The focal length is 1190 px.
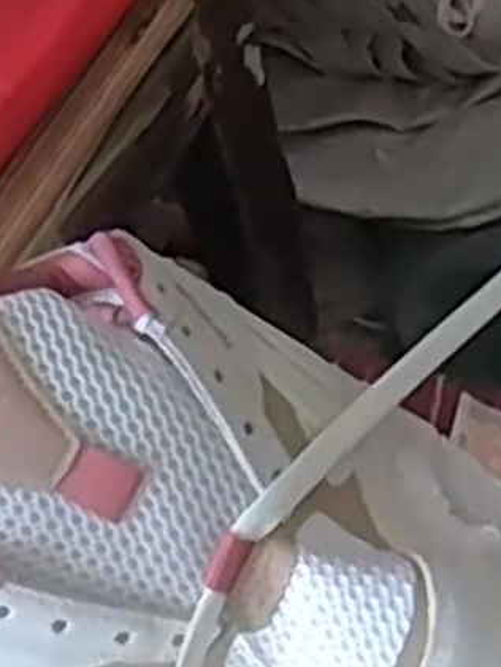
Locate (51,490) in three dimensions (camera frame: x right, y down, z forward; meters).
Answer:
(-0.053, 0.041, 0.331)

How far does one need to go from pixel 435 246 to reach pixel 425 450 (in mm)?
477

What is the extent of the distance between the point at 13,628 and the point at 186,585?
0.046m

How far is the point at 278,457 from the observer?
34.7 centimetres

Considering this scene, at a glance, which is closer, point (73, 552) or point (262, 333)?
point (73, 552)

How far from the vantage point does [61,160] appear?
42.4 cm

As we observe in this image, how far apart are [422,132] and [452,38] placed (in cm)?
7.8

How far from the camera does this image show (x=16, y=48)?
415 mm

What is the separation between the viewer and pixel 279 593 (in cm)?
33.6

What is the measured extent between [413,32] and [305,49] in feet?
0.301

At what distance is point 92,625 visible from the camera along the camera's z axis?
33.1 centimetres

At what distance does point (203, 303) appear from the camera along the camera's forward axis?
36.5 cm

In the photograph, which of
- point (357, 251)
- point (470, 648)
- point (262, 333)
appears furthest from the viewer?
point (357, 251)

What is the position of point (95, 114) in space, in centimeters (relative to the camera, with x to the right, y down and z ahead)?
(-5.6, -7.9, 42.9)

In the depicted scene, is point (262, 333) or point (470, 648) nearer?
point (470, 648)

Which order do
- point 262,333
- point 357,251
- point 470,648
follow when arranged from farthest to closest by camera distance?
1. point 357,251
2. point 262,333
3. point 470,648

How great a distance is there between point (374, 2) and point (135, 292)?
562mm

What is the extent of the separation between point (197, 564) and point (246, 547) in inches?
0.55

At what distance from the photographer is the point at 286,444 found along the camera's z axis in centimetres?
35.2

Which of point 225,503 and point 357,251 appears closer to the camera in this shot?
point 225,503

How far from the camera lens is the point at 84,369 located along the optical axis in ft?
1.106

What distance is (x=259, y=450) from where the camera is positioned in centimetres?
34.4

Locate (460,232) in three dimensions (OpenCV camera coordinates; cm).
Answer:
(14.9, -7.2, 83.8)
